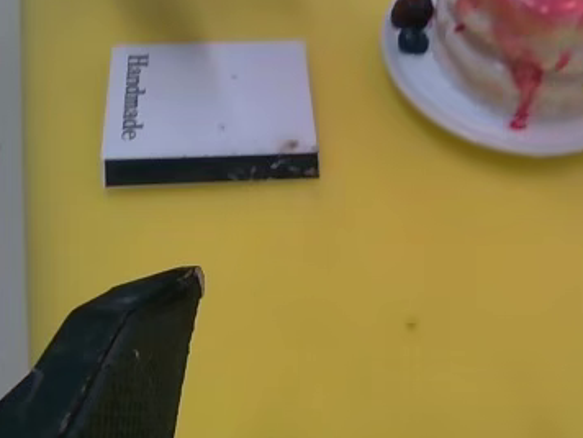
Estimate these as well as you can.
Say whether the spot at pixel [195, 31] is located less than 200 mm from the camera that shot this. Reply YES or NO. NO.
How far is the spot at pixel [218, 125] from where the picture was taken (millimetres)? Maybe 266 mm.
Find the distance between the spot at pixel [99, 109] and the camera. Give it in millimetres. Roughly 280 mm.
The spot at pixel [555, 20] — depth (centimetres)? Depth: 22.6 cm.
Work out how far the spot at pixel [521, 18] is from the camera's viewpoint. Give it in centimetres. Maybe 23.1 cm.
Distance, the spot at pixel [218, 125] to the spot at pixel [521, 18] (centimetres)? They're about 12.6 cm apart.
